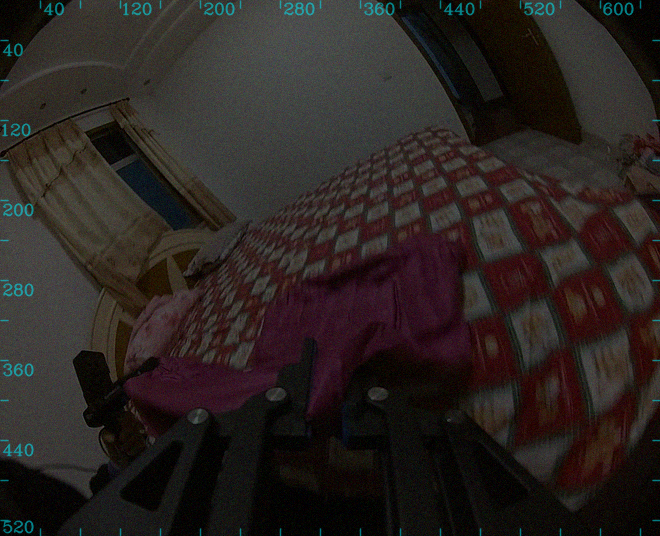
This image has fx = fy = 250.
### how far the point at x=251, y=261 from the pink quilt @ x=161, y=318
565 mm

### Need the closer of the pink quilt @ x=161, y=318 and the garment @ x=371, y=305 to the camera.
the garment

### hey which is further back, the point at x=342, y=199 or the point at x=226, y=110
the point at x=226, y=110

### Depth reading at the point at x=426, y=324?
319 mm

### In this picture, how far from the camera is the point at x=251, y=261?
1144 mm

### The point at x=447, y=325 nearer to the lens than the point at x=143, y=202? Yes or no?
yes

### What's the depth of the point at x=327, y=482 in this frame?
254 mm

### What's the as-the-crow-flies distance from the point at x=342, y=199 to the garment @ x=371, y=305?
697 mm

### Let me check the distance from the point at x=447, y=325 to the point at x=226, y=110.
2705 mm

